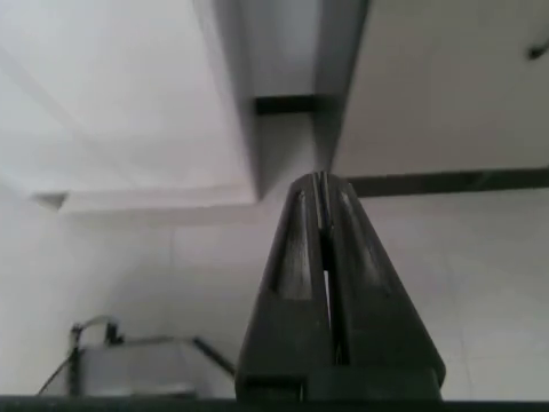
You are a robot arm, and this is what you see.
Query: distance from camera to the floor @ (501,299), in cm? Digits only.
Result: 102.6
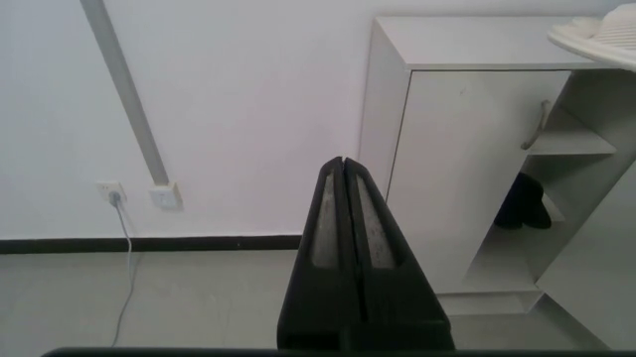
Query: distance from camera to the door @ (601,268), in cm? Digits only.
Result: 81.1
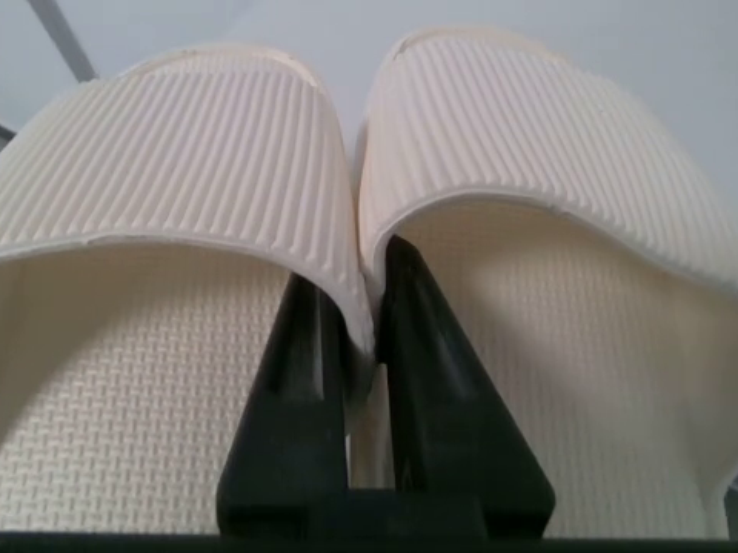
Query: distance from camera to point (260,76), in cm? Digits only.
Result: 15.5
